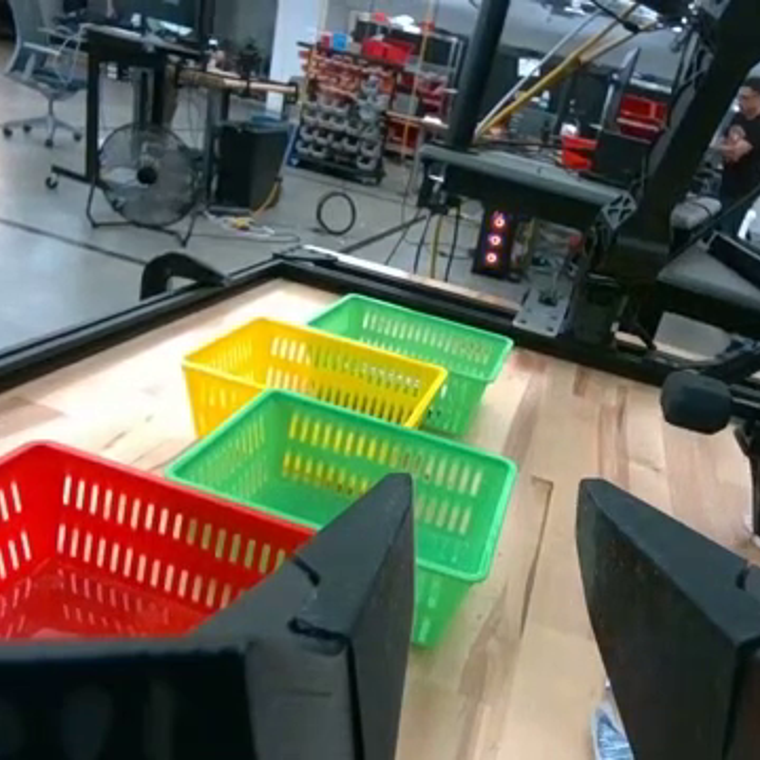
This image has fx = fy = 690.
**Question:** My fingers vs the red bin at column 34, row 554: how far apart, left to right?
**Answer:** 19.9 cm to the left, more or less.

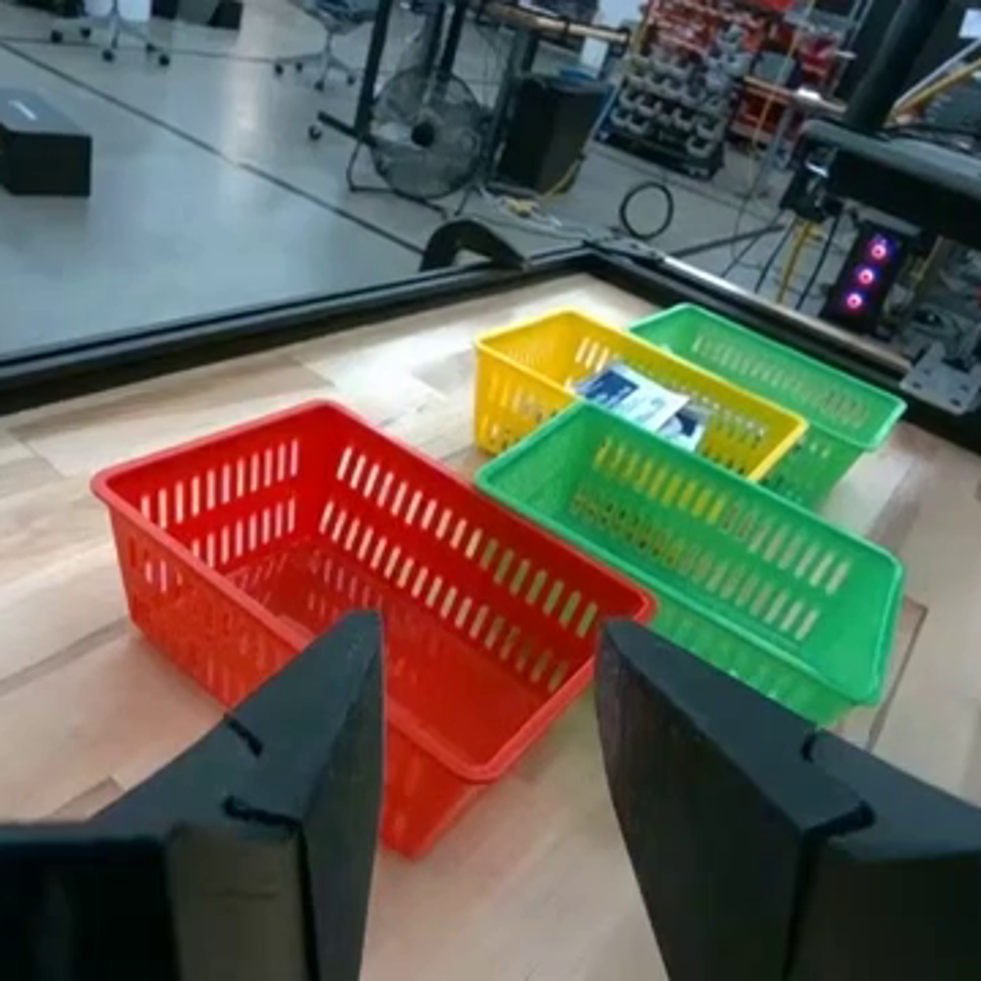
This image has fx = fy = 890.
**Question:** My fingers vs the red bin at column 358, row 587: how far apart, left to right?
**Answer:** 3.6 cm to the left, more or less.

